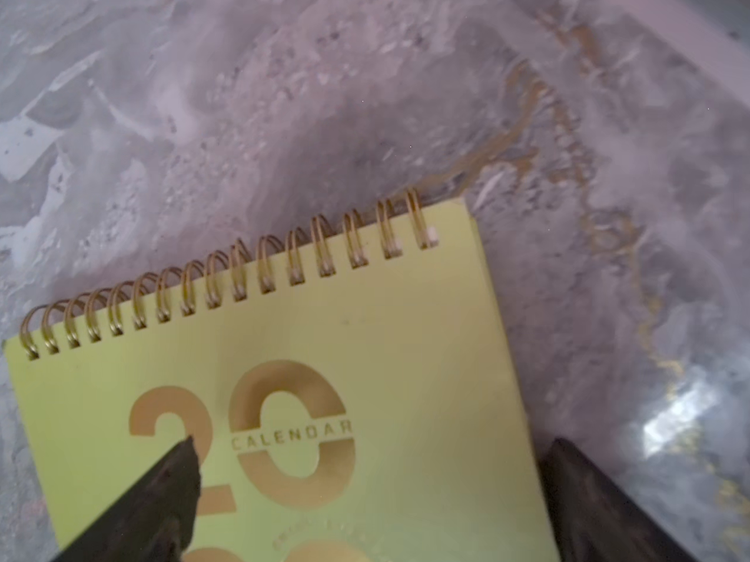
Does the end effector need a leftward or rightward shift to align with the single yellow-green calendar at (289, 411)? left
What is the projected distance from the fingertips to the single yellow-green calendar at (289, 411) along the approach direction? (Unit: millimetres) 9
